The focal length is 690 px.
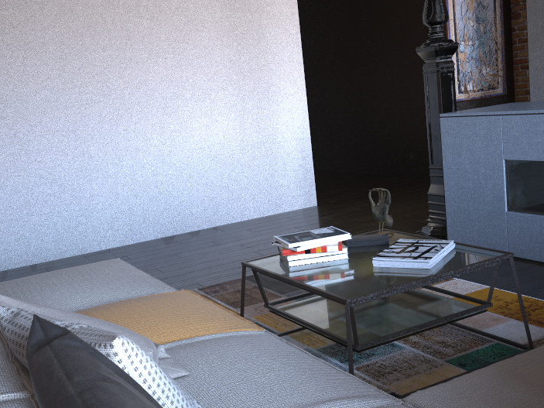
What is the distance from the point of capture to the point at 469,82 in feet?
23.6

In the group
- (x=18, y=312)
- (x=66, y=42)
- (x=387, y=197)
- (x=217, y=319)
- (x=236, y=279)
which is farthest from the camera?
(x=66, y=42)

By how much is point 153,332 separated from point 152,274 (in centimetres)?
246

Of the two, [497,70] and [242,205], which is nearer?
[242,205]

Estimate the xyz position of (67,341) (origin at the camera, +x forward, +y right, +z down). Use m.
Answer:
(1.14, -0.35, 0.23)

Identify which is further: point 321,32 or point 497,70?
point 321,32

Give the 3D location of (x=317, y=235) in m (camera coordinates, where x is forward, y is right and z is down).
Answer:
(2.82, 0.19, 0.13)

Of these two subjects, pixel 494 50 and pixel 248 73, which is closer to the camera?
pixel 248 73

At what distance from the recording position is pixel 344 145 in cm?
856

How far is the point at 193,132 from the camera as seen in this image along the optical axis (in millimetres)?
5813

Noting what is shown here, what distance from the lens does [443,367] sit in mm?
2616

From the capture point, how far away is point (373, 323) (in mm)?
2623

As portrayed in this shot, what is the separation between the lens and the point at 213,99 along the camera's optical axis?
588cm

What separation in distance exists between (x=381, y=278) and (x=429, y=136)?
8.01 ft

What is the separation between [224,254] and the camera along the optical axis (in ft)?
16.1

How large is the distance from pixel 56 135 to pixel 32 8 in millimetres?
957

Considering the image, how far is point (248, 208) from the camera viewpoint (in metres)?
6.13

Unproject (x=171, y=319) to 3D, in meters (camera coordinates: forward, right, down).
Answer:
(2.23, -0.33, 0.38)

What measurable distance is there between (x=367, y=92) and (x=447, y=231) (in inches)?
151

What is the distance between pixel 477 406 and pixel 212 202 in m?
4.57

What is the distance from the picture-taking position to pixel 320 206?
21.1 ft

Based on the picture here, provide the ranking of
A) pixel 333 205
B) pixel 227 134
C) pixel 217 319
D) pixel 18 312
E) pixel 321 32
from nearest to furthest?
pixel 18 312
pixel 217 319
pixel 227 134
pixel 333 205
pixel 321 32

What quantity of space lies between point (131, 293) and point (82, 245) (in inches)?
111
